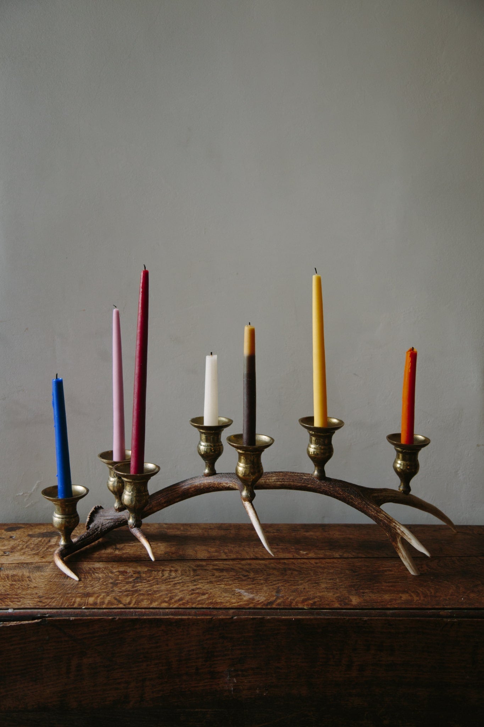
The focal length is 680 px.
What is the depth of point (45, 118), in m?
1.205
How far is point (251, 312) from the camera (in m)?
1.259
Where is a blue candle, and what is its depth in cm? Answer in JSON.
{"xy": [61, 441], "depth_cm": 98.0}
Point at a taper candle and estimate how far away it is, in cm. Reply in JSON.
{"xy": [140, 380], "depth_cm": 92.5}
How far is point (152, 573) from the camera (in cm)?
100.3
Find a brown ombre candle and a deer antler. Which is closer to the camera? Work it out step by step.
Brown ombre candle: pixel (248, 386), depth: about 93.8 cm
Deer antler: pixel (268, 480), depth: about 105.2 cm
Depths: 93.8 < 105.2
Answer: brown ombre candle
